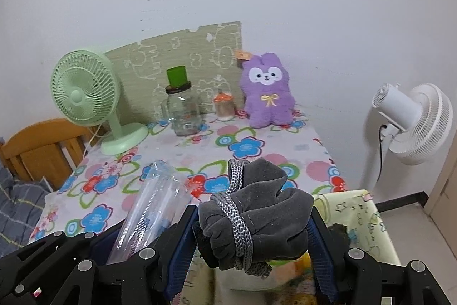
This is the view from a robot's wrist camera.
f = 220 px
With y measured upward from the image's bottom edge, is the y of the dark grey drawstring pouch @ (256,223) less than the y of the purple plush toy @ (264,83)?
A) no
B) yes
B
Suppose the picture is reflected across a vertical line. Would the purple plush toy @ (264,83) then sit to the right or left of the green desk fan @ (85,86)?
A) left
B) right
A
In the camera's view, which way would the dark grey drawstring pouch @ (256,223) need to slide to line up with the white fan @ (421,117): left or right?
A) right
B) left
A
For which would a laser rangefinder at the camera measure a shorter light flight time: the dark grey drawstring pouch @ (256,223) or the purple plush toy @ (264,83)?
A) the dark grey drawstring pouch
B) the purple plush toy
A
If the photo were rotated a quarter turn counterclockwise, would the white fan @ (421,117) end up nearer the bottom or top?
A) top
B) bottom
A
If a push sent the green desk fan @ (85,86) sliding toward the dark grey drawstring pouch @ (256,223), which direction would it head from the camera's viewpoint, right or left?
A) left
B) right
B
